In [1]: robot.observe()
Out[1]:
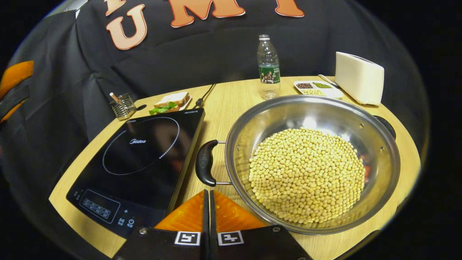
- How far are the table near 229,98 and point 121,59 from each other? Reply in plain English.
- Close to 670 millimetres.
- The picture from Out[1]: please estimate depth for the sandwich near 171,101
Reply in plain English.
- Roughly 449 millimetres from the viewpoint.
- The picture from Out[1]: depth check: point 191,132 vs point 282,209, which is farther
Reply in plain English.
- It's point 191,132.
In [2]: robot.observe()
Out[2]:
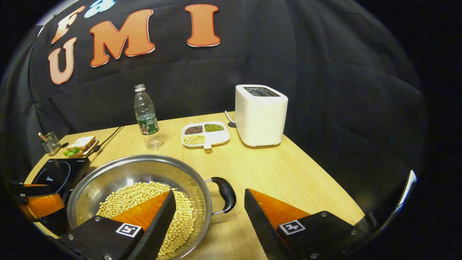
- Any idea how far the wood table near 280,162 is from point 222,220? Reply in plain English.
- About 237 millimetres apart.
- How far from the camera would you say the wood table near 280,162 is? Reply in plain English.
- Depth: 382 millimetres.
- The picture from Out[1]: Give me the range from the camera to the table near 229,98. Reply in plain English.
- 498 millimetres or so.
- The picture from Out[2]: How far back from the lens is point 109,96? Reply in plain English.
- It's 522 millimetres away.
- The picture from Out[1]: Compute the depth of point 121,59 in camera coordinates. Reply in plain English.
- Point 121,59 sits about 537 millimetres away.
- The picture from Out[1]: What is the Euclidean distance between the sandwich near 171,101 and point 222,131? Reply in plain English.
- They're about 235 millimetres apart.
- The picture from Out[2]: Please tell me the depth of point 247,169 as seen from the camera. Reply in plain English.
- Close to 360 millimetres.
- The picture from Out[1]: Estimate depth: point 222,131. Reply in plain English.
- I'd say 345 millimetres.
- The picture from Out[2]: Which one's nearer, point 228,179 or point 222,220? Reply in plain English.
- Point 222,220, by the look of it.
